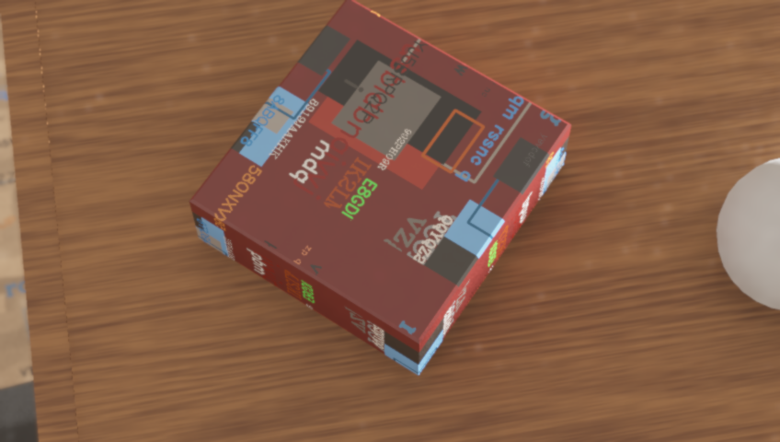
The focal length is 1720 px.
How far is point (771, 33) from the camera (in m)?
0.528
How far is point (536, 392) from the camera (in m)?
0.482
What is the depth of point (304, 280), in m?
0.473
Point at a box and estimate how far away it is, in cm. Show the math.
Location: (381, 183)
Edges: (301, 301), (454, 58)
Size in pixels = sqrt((454 - 301)^2 + (301 - 58)^2) = 287 px
True size: about 8.2 cm
Depth = focal length * true size / size in pixels = 1720 * 8.2 / 287 = 49.1 cm
